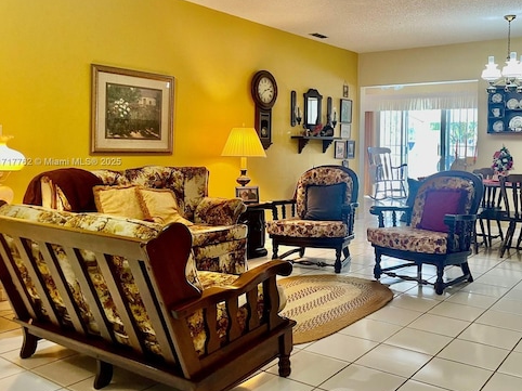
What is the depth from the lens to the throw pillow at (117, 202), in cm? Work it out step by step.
Opposite edges: (95, 202), (142, 203)
Physical span across the view ≈ 35.6 cm
Span in the image = √((142 − 95)² + (203 − 202)²) = 47 px
Focal length ≈ 500 px
Distance from the camera = focal length × physical span ÷ span in the image = 500 × 35.6 ÷ 47 = 378.7 cm
